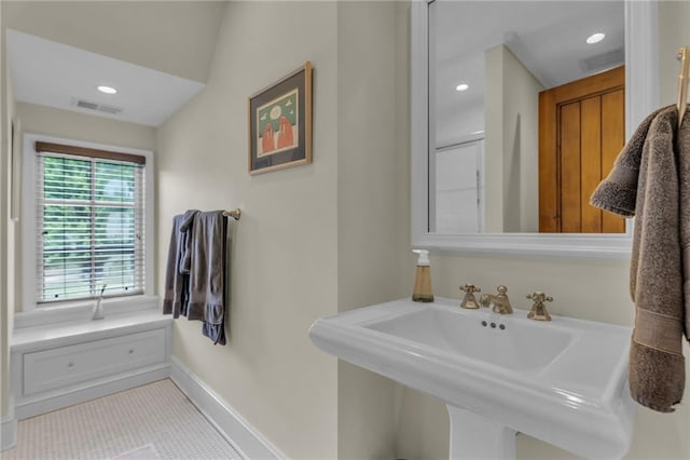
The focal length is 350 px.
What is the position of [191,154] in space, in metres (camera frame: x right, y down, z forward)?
(-1.10, -0.53, 2.48)

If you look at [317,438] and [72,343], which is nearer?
[317,438]

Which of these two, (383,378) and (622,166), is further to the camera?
(383,378)

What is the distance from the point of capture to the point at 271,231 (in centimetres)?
167

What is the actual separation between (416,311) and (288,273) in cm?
62

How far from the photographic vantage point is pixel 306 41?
1.46 m

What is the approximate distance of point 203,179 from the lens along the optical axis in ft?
7.55

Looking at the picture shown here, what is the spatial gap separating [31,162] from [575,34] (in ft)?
11.1

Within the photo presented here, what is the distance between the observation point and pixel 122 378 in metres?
2.55

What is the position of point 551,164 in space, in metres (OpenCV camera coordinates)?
(0.67, -0.21, 1.13)

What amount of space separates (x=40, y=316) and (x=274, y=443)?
2.14 m

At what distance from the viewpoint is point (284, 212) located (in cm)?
159

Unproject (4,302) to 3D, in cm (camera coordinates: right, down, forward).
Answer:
(-182, 39, 186)

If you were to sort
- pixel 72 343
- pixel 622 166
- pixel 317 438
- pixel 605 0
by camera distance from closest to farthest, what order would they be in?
pixel 622 166 < pixel 605 0 < pixel 317 438 < pixel 72 343

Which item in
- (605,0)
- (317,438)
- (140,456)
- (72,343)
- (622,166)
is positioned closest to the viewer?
(622,166)

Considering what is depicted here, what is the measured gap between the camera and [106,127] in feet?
9.53

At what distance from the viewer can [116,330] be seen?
2533 mm

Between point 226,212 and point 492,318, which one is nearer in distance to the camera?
point 492,318

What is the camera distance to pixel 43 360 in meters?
2.26

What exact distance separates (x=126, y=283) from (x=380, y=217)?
2643 mm

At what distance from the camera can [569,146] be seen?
3.60 ft

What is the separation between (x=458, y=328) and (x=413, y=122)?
840 millimetres

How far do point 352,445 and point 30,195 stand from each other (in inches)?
113
